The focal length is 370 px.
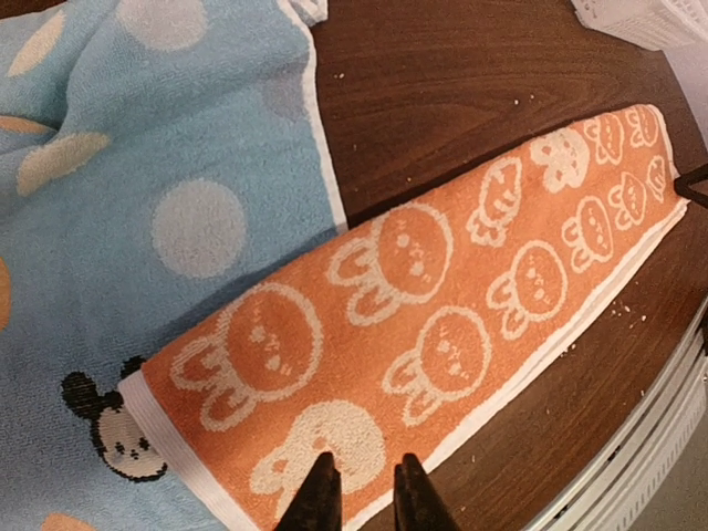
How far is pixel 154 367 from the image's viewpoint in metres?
0.134

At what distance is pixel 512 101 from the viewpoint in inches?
9.08

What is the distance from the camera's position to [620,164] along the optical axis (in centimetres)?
26.1

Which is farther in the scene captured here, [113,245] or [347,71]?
[347,71]

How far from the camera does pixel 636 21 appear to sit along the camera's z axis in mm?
245

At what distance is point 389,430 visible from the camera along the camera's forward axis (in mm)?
169

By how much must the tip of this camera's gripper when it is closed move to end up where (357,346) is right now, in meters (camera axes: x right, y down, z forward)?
(-0.004, -0.021, 0.073)

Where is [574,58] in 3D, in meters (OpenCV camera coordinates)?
(0.199, -0.206, 0.270)

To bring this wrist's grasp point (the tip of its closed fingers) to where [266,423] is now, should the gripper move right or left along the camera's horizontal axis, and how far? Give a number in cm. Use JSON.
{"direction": "left", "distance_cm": 4.2}

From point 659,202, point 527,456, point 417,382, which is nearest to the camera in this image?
point 417,382

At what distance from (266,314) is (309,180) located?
0.224ft

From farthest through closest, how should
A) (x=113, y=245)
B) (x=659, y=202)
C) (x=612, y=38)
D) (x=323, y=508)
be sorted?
1. (x=612, y=38)
2. (x=659, y=202)
3. (x=113, y=245)
4. (x=323, y=508)

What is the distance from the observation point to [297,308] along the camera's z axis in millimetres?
155

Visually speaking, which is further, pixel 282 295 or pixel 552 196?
pixel 552 196

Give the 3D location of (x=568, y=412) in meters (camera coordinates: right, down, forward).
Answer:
(0.144, 0.095, 0.223)

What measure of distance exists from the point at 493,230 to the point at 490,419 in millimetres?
110

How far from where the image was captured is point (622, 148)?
0.865 feet

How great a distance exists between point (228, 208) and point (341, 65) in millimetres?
105

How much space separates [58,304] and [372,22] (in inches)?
9.29

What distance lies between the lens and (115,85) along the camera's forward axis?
0.107 metres

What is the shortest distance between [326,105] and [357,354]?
129mm

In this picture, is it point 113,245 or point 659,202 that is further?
point 659,202

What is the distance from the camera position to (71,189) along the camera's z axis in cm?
13.2

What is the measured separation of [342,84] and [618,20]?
12.44 inches

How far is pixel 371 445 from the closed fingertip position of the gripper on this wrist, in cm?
7.7

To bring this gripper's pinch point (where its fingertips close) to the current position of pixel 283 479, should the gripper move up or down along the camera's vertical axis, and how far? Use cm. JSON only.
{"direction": "down", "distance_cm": 3.8}

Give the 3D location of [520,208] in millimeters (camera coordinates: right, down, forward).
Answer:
(95, -41, 208)
